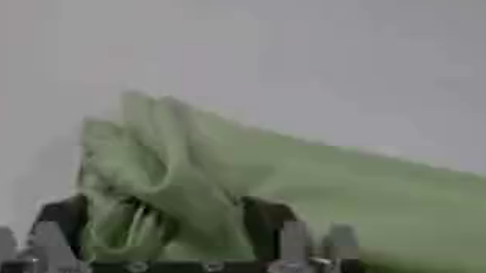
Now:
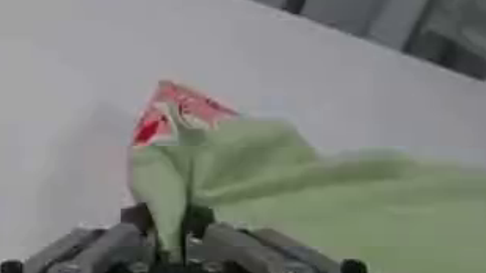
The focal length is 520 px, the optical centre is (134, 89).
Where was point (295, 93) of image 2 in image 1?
[453, 48]
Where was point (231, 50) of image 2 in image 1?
[375, 13]
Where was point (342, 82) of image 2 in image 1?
out of view
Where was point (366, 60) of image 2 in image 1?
out of view
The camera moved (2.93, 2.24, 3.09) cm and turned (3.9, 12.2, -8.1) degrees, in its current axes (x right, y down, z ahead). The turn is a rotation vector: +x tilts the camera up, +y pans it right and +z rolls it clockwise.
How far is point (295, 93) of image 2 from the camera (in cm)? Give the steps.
Same point in image 1: (453, 48)
Lens distortion: small
With the camera's turn undone = (453, 48) rotated by (-3.9, -12.2, 8.1) degrees = (316, 119)
Parallax in y = 119 - 93 = 26 px
Pixels from centre = 119 - 89 = 30 px
Depth = (focal length × move down - pixels from centre × move ahead) / parallax = (520 × 2.24 - 30 × 3.09) / 26 = (1164.8 - 92.7) / 26 = 1072.1 / 26 = 41.2 cm
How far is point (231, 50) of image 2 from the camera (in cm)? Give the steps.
Same point in image 1: (375, 13)
Lens distortion: small
With the camera's turn undone = (375, 13) rotated by (-3.9, -12.2, 8.1) degrees = (255, 77)
Parallax in y = 77 - 50 = 27 px
Pixels from centre = 77 - 89 = -12 px
Depth = (focal length × move down - pixels from centre × move ahead) / parallax = (520 × 2.24 - (-12) × 3.09) / 27 = (1164.8 - (-37.08)) / 27 = 1201.88 / 27 = 44.5 cm
